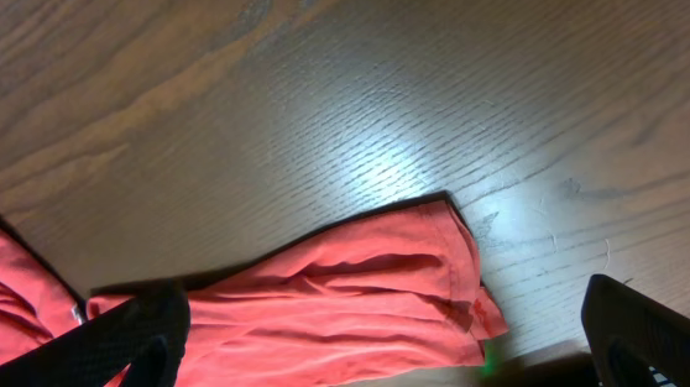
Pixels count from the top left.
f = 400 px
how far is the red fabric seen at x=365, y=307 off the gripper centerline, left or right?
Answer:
Left: 1.5 cm.
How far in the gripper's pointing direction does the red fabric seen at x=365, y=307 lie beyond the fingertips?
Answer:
17.8 cm.
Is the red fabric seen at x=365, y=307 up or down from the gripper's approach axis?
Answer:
Down.
